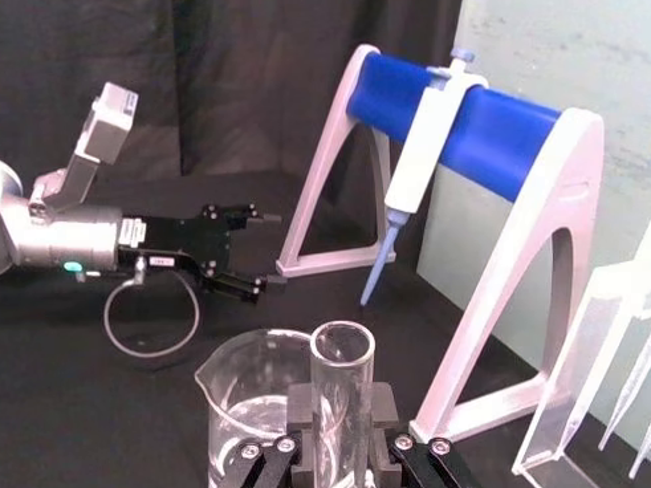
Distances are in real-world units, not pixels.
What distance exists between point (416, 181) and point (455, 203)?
0.608 m

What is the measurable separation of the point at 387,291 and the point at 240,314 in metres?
0.188

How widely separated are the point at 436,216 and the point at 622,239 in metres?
0.384

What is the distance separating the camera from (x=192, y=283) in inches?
21.47

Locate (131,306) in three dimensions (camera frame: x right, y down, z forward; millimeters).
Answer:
(-206, 67, 548)

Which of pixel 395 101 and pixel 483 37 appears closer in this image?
pixel 395 101

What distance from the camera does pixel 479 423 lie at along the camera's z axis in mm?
454

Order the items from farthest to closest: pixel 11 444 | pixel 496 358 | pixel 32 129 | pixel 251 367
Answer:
pixel 32 129
pixel 496 358
pixel 11 444
pixel 251 367

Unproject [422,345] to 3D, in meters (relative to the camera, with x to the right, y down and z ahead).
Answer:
(0.102, 0.107, 0.560)

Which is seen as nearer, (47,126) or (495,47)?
(47,126)

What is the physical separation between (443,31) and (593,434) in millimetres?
673

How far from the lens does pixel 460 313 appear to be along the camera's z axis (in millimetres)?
618

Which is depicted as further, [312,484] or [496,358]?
[496,358]

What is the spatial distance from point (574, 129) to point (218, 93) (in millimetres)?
644

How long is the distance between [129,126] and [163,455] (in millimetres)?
248

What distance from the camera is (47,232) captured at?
1.352 ft

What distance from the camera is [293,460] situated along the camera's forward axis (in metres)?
0.137

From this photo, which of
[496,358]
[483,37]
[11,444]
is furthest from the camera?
[483,37]

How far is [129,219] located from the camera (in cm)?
45.5

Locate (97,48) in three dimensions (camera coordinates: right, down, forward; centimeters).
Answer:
(-33.2, -28.5, 73.5)

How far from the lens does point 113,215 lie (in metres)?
0.442

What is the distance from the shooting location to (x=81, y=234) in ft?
1.387

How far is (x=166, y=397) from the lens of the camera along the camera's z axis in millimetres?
447
